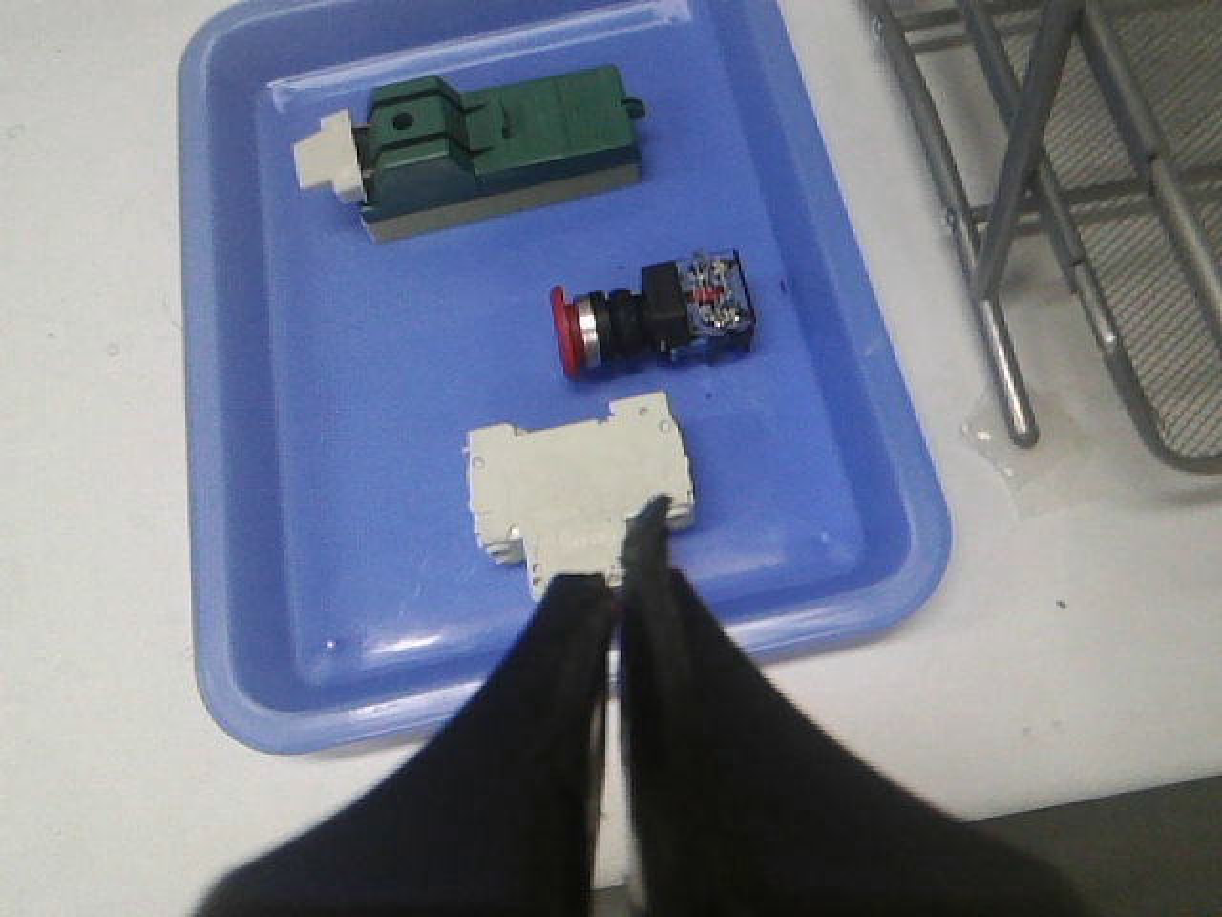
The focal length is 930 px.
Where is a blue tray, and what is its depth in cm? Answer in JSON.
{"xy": [346, 354], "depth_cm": 38.9}
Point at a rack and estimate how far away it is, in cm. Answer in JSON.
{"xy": [1083, 106], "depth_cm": 38.5}
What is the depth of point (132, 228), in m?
0.42
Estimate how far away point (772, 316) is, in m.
0.38
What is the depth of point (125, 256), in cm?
41.9
